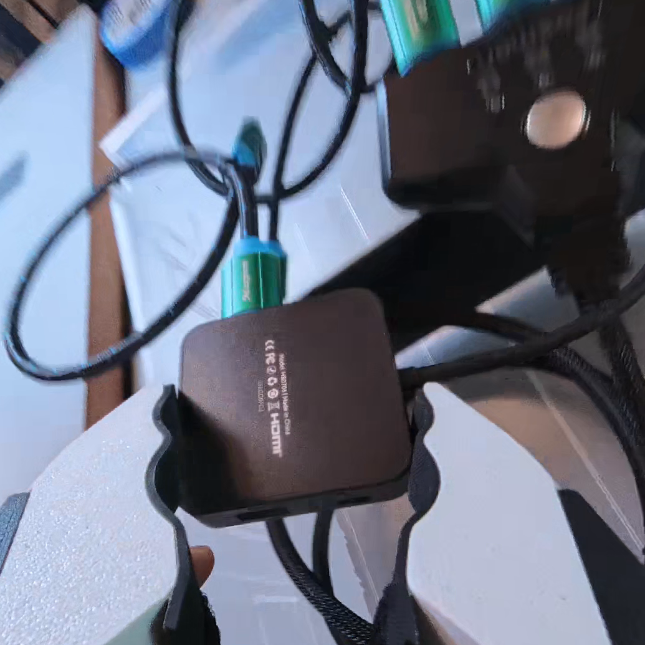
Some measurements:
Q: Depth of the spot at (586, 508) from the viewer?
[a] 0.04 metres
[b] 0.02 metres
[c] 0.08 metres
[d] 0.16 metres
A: [c]
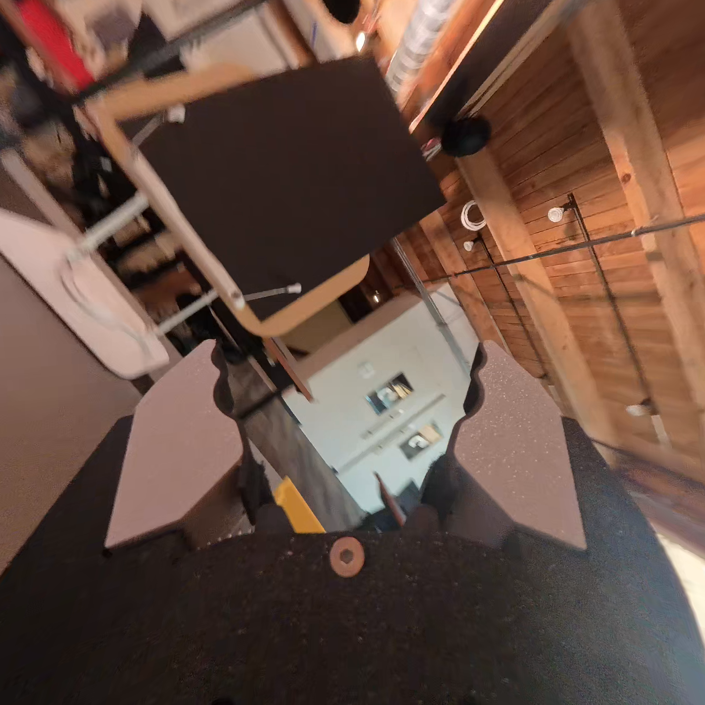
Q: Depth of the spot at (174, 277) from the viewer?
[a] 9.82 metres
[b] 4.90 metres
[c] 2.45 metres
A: [c]
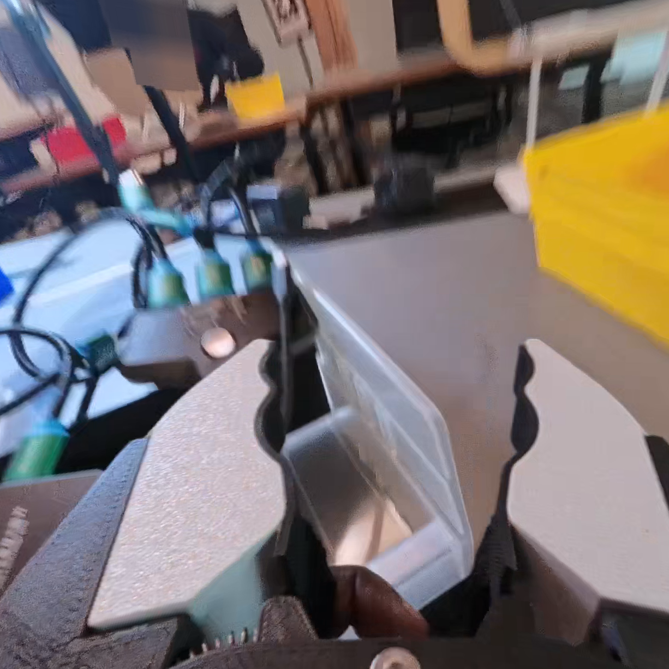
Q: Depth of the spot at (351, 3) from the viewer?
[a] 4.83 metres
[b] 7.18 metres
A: [a]
